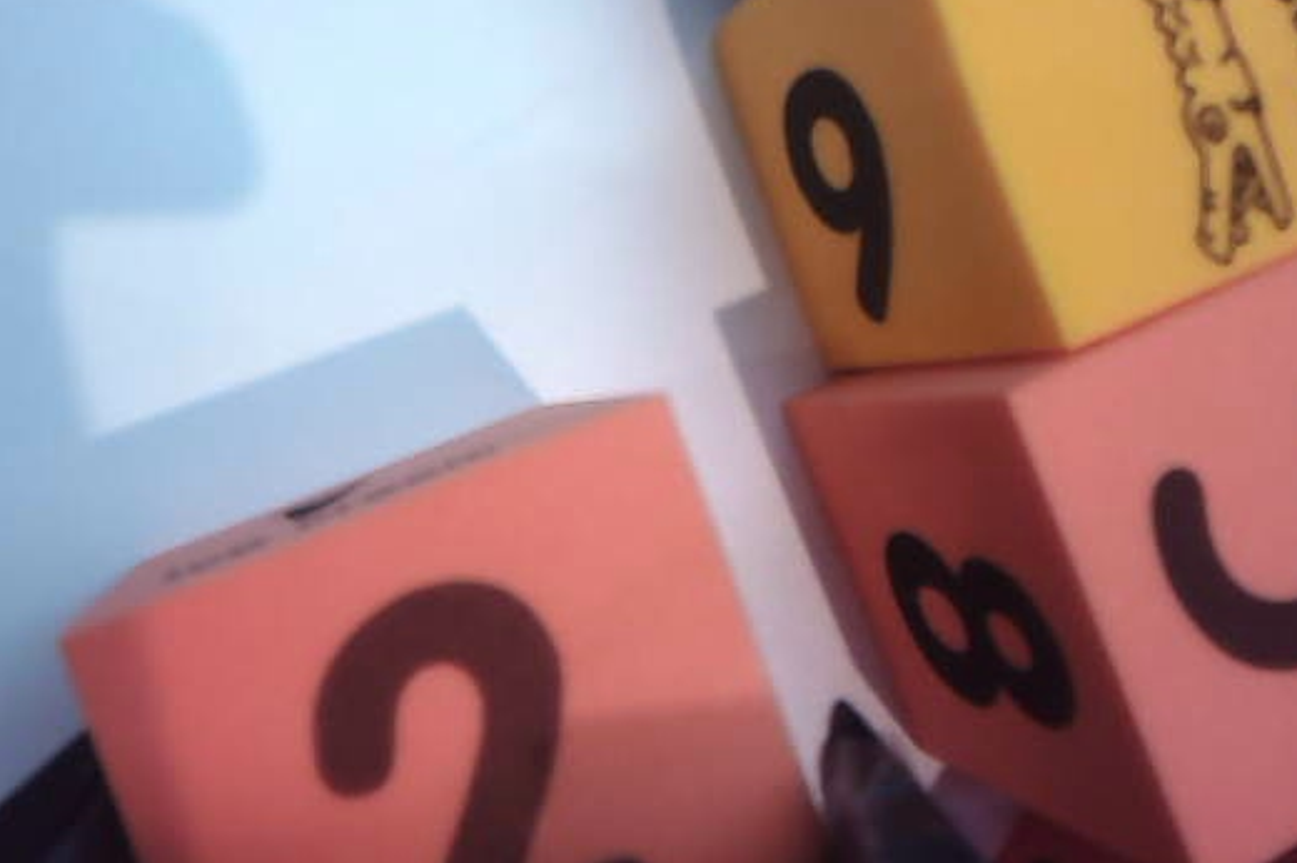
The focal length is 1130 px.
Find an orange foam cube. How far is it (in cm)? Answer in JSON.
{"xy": [470, 667], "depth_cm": 8.9}
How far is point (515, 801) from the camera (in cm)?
8.9
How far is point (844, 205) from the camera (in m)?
0.13
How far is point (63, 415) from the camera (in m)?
0.13
